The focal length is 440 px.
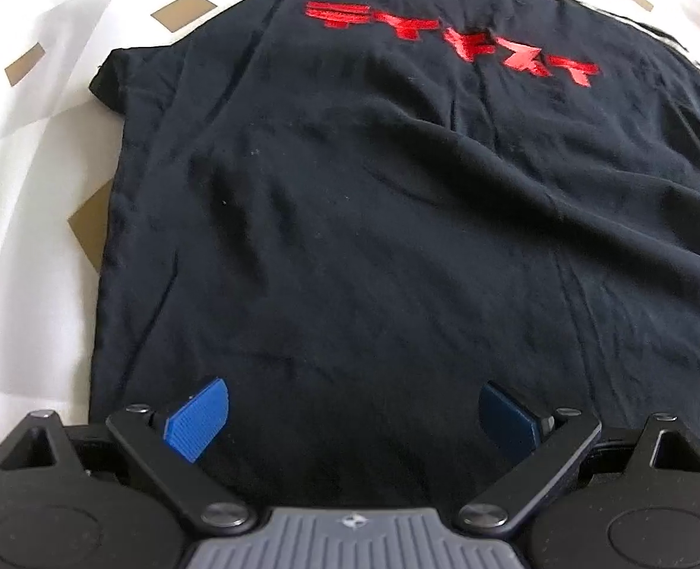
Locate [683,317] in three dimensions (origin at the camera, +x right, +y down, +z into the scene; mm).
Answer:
(194, 20, 203)

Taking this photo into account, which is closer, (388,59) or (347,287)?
(347,287)

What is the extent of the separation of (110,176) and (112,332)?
0.321 feet

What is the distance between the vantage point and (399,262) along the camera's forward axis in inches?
8.14

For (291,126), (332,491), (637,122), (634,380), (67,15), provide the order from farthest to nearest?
(67,15) > (637,122) > (291,126) > (634,380) > (332,491)

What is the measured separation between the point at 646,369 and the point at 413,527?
19.7cm

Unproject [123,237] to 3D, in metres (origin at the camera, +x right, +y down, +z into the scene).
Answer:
(-0.112, -0.023, 0.197)

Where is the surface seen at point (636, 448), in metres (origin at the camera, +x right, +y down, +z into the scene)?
(0.061, 0.035, 0.075)

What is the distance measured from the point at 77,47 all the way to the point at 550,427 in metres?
0.411

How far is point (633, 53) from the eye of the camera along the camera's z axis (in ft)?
0.951

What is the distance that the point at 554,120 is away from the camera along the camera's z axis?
0.793ft

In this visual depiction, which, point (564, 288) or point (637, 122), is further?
point (637, 122)

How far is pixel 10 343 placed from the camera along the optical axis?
0.188 metres

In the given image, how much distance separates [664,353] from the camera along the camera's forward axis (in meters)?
0.194

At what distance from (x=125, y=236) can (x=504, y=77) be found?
0.813ft

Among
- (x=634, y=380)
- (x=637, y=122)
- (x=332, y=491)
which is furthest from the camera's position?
(x=637, y=122)

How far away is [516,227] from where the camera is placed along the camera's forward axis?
214mm

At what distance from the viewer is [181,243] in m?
0.202

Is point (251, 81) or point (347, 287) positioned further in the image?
point (251, 81)

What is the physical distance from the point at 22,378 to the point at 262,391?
134 millimetres

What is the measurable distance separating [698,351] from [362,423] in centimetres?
19.9

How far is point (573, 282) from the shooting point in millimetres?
207

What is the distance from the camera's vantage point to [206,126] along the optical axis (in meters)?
0.224
